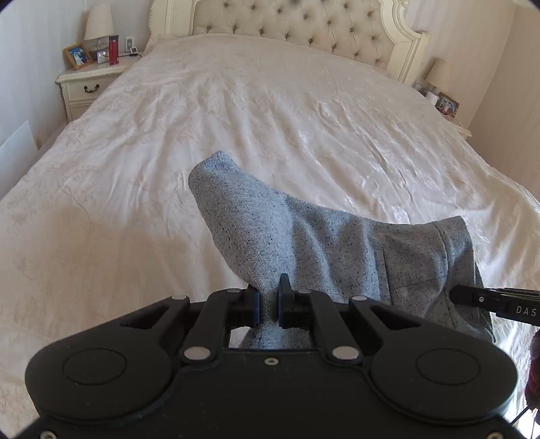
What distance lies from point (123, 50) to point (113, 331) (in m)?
1.946

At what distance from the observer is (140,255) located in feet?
1.076

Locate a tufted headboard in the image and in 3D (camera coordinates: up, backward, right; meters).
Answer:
[296, 27], at (1.226, -1.244, 0.151)

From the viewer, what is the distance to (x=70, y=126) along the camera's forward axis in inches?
20.84

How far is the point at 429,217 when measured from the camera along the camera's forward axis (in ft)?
1.754

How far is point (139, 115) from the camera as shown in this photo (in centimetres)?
58.5

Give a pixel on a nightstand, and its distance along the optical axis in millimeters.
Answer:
(91,80), 1045 millimeters

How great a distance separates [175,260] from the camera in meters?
0.339

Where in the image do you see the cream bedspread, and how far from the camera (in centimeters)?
(270, 135), 61.4 centimeters

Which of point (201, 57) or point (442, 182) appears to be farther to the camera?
point (201, 57)

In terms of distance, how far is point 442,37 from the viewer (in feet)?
4.005

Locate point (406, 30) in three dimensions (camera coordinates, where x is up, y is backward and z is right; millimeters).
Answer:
(1364, -1216, 957)

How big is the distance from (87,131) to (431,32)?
2188mm

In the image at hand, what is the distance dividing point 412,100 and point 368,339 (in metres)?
1.526

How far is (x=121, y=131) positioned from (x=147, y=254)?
1.288 feet

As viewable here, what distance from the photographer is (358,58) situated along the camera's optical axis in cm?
140.4

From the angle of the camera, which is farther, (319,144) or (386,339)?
(319,144)

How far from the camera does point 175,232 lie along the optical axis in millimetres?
370

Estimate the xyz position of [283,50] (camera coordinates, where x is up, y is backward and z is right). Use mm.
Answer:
(949, -1165, 61)

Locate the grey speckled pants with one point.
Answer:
[337,250]

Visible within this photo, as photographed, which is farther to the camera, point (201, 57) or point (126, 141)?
point (201, 57)
